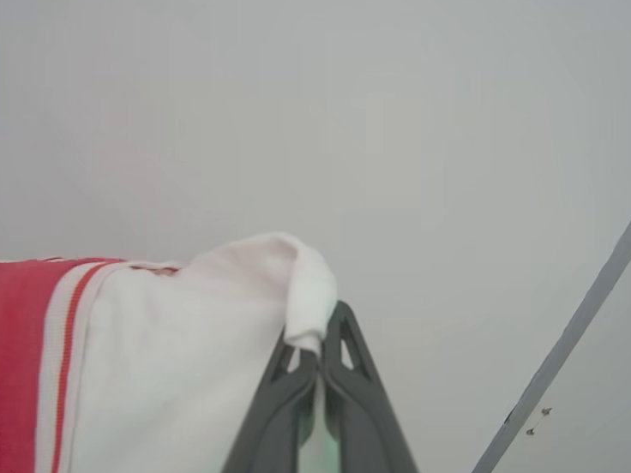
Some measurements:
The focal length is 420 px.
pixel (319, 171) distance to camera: 36 centimetres
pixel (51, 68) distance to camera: 33 centimetres
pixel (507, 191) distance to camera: 35 centimetres
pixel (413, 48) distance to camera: 31 centimetres
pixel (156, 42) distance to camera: 32 centimetres
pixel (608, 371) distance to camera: 47 centimetres
